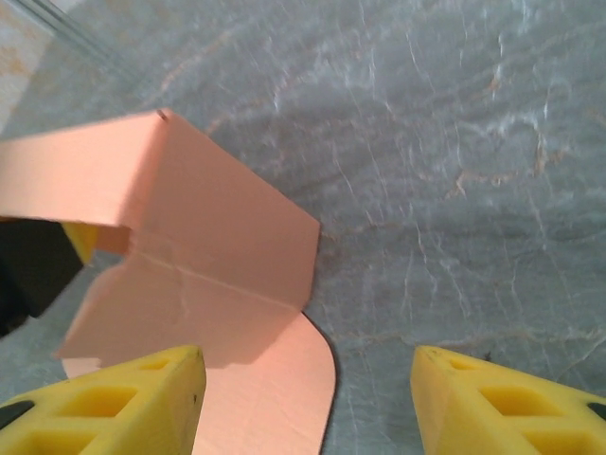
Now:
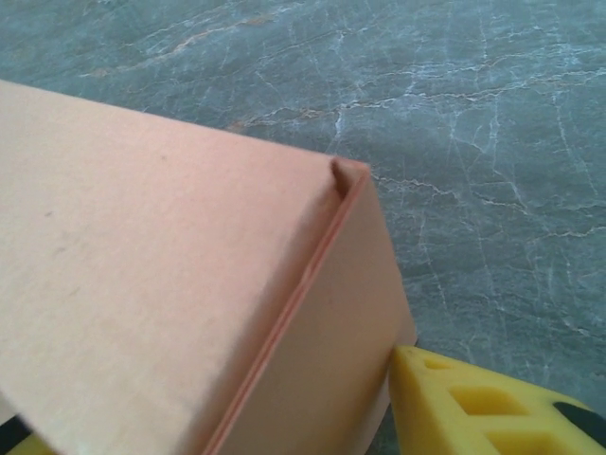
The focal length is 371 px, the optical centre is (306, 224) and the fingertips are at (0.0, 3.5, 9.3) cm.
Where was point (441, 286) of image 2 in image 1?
[349, 181]
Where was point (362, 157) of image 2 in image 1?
[292, 119]
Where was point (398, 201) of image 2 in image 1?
[318, 138]
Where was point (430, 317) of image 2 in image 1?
[343, 201]
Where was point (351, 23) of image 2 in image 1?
[275, 27]
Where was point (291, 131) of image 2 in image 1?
[247, 118]
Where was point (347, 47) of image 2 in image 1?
[275, 45]
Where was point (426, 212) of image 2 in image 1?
[335, 139]
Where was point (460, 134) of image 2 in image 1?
[352, 80]
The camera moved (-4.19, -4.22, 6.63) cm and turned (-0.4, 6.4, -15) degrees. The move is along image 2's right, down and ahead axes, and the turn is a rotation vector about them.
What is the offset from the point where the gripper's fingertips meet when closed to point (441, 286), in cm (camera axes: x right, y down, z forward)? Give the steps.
In image 1: (349, 181)
Lens distortion: small
With the camera's turn undone = (349, 181) rotated by (0.4, -6.4, 15) degrees = (318, 186)
Shift in x = 318 - 441 = -123 px
Pixels from centre = 318 - 306 = 12 px
Depth = (focal length · move right - pixels from centre · move ahead) / shift = (371 · (-4.19) - 12 · 6.63) / (-123) = (-1554.49 - 79.56) / (-123) = -1634.05 / (-123) = 13.3 cm
Right of the camera = (x - centre x) · depth / focal length = (441 - 306) · 13.3 / 371 = 4.8 cm
Down from the camera = (y - centre y) · depth / focal length = (286 - 224) · 13.3 / 371 = 2.2 cm
From the fingertips = (right, down, depth) - fingertips = (4.8, 2.2, 13.3) - (0.0, 3.5, 9.3) = (4.8, -1.3, 4.0) cm
If I closed now, would that point be between the fingertips? no
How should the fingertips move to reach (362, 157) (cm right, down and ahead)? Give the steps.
In image 1: (292, 119)
Lens distortion: small
With the camera's turn undone = (292, 119) rotated by (0.4, -6.4, 15) degrees = (279, 110)
Shift in x = 279 - 362 = -83 px
Pixels from centre = 279 - 306 = -27 px
Depth = (focal length · move right - pixels from centre · move ahead) / shift = (371 · (-4.19) - (-27) · 6.63) / (-83) = (-1554.49 - (-179.01)) / (-83) = -1375.48 / (-83) = 16.6 cm
Right of the camera = (x - centre x) · depth / focal length = (362 - 306) · 16.6 / 371 = 2.5 cm
Down from the camera = (y - centre y) · depth / focal length = (157 - 224) · 16.6 / 371 = -3.0 cm
From the fingertips = (right, down, depth) - fingertips = (2.5, -3.0, 16.6) - (0.0, 3.5, 9.3) = (2.5, -6.5, 7.3) cm
If I closed now, would that point be between the fingertips? no
